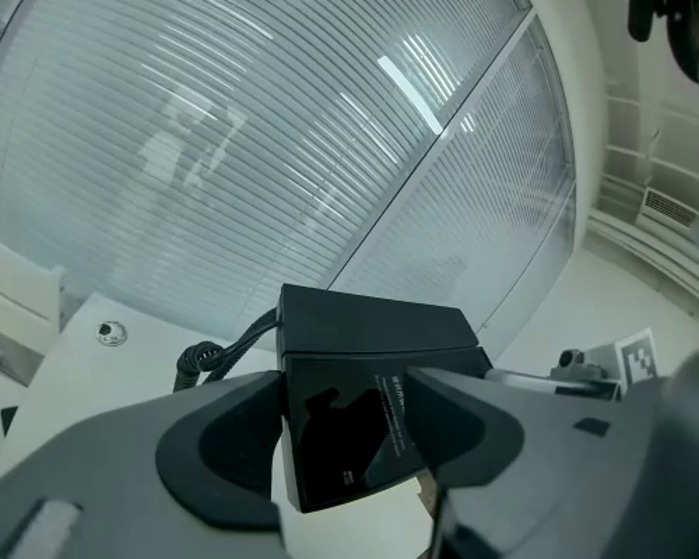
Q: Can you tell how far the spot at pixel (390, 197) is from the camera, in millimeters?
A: 493
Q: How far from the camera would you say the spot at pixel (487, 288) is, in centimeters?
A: 95.3
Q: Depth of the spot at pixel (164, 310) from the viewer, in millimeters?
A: 418
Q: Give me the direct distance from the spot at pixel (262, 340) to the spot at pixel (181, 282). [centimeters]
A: 27.4
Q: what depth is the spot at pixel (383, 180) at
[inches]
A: 19.2
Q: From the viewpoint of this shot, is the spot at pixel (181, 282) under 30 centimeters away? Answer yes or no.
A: no
